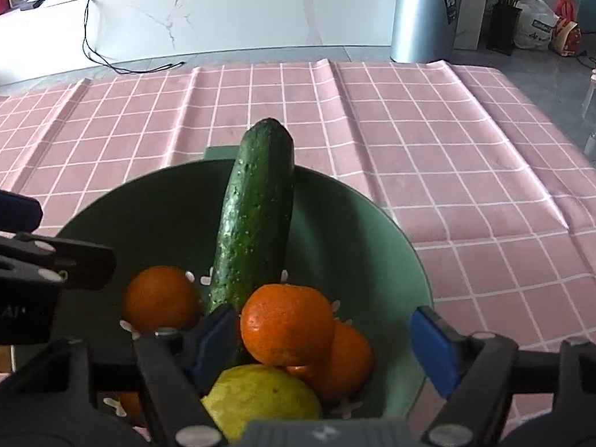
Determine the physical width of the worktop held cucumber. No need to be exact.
4 cm
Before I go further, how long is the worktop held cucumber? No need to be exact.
10 cm
